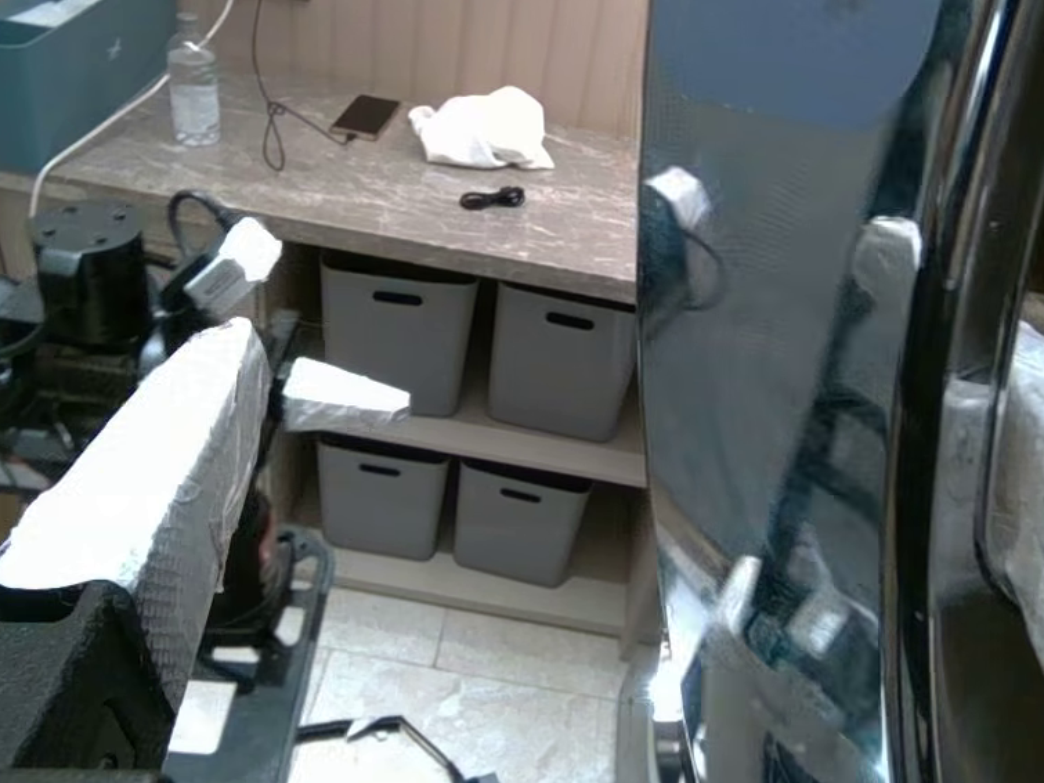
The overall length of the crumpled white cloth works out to 0.21 m.
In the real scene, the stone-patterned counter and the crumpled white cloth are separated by 0.22 m, point to point.
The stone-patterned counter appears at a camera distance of 1.32 m.
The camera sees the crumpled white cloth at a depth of 1.45 m.
